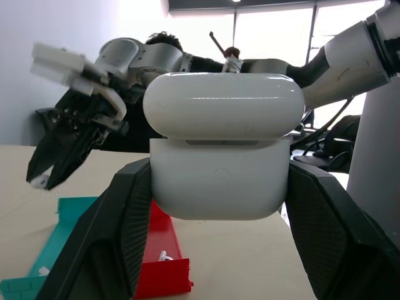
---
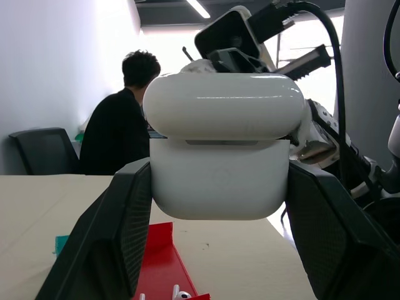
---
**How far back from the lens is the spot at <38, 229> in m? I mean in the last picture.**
0.422 meters

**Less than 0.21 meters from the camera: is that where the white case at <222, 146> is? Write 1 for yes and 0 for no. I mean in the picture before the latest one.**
1

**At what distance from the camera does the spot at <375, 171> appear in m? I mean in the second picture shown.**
0.285 meters

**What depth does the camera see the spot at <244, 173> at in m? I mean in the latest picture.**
0.085 meters

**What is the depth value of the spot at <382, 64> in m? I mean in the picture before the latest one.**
0.238 meters

